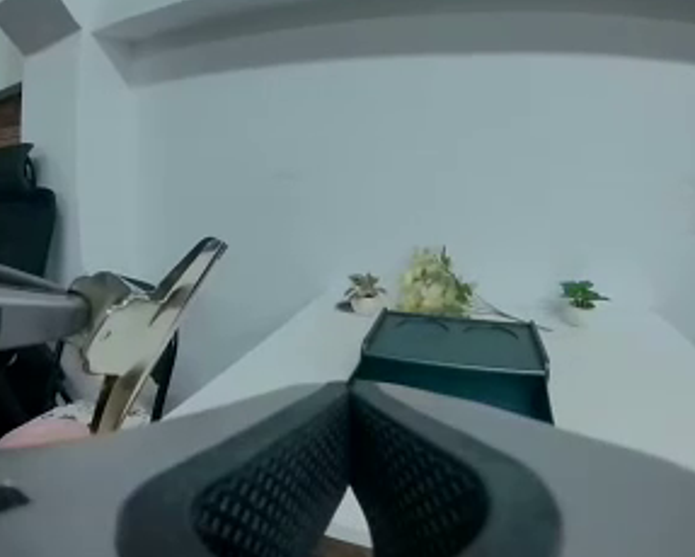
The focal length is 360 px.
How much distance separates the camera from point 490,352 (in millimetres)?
487

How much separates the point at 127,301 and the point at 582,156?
830 millimetres

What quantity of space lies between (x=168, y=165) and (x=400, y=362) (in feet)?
2.986

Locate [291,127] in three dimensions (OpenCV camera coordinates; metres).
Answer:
(-0.141, -0.372, 0.850)

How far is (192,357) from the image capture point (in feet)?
3.838

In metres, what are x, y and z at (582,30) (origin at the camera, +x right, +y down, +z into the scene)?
(0.510, -0.514, 0.584)

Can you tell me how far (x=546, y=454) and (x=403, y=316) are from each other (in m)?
0.543

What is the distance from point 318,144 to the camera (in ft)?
2.760

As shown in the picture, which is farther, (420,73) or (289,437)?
(420,73)

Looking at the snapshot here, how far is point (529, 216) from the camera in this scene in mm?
741

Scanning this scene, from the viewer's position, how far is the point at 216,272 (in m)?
1.041

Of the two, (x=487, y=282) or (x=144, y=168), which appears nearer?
(x=487, y=282)

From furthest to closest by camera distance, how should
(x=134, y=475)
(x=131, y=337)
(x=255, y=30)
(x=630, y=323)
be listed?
(x=255, y=30)
(x=630, y=323)
(x=131, y=337)
(x=134, y=475)

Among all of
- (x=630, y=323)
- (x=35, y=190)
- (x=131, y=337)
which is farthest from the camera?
(x=35, y=190)

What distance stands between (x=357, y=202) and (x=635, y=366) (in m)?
0.660

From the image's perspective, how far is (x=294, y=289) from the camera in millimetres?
972

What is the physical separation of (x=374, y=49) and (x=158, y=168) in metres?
0.730

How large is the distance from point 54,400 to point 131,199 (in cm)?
65.2

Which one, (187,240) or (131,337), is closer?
(131,337)

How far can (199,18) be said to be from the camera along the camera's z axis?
2.610ft

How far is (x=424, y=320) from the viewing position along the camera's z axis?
589mm

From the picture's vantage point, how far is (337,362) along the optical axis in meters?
0.604

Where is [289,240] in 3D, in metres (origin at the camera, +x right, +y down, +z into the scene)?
(-0.150, -0.095, 0.937)
